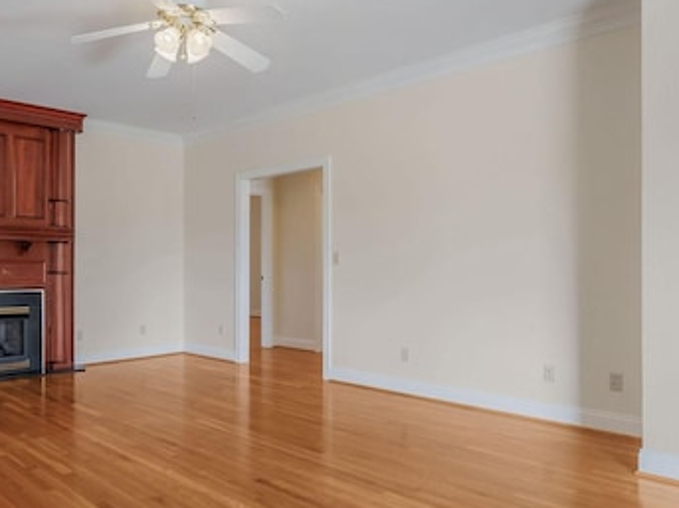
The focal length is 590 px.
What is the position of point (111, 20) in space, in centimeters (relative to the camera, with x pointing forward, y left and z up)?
(364, 147, 150)

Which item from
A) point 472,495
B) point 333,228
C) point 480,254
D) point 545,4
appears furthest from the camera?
point 333,228

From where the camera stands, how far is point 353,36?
421 centimetres

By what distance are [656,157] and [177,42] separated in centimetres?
258

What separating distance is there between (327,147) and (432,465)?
3209 millimetres

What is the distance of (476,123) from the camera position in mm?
4659

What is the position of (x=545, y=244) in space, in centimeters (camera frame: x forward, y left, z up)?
(434, -137, 6)

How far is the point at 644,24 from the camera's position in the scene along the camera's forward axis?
3376 millimetres

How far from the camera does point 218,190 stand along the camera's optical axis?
21.8 feet

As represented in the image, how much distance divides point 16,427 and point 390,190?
3.40m

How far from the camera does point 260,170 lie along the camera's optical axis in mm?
6179

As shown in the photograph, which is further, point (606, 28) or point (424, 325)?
point (424, 325)

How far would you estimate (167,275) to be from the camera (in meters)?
6.88

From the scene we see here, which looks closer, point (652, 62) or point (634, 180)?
point (652, 62)

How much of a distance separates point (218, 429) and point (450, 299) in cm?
207

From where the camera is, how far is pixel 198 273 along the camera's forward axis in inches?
269

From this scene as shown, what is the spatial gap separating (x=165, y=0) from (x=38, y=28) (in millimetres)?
1190

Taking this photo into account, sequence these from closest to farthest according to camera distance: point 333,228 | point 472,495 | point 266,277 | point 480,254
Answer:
point 472,495 → point 480,254 → point 333,228 → point 266,277

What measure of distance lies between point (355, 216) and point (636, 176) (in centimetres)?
217

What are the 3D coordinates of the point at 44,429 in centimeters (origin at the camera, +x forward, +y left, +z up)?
(357, 192, -115)

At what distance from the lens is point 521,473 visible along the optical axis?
3.21 metres

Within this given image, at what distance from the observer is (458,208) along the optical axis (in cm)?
474
